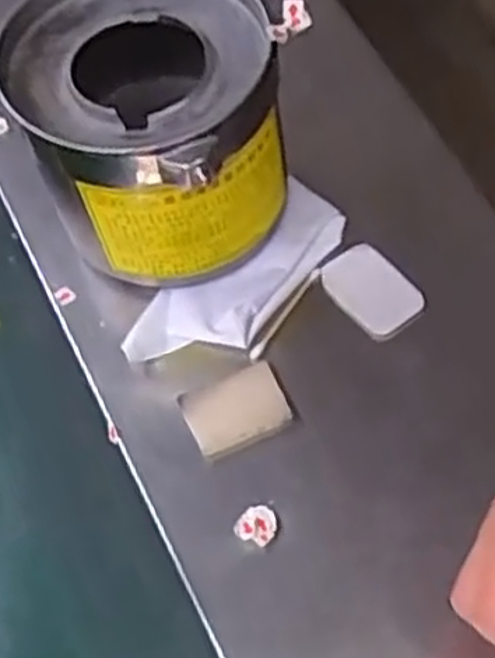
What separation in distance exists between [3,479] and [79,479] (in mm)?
46

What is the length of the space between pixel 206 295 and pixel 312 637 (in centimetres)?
21.1

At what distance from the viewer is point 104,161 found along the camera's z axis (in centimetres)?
47.2

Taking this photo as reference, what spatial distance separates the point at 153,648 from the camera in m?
0.455

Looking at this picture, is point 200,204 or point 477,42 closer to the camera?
point 200,204

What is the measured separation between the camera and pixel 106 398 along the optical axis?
52.4 cm

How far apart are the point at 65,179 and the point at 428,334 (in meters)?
0.212

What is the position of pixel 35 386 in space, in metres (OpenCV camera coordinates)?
(-0.122, 0.035, 0.548)

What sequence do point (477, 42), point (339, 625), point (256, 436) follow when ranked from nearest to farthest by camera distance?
1. point (339, 625)
2. point (256, 436)
3. point (477, 42)

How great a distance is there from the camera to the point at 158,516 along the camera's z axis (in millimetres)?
471

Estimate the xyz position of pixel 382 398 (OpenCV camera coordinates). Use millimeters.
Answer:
(76, 39, 511)

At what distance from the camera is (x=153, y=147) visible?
1.538ft

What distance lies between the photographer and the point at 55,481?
0.512 metres

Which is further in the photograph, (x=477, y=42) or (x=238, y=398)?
(x=477, y=42)

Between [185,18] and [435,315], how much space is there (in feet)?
0.691

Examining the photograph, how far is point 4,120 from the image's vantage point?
484mm

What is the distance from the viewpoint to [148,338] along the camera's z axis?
0.537 meters

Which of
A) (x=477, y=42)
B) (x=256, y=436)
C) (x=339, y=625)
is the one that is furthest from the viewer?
(x=477, y=42)

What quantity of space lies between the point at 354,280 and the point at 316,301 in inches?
1.01

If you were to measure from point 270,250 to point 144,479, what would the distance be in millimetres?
158

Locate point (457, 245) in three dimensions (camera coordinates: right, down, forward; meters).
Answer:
(0.125, -0.049, 0.547)

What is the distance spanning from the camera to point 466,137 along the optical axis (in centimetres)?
175.0
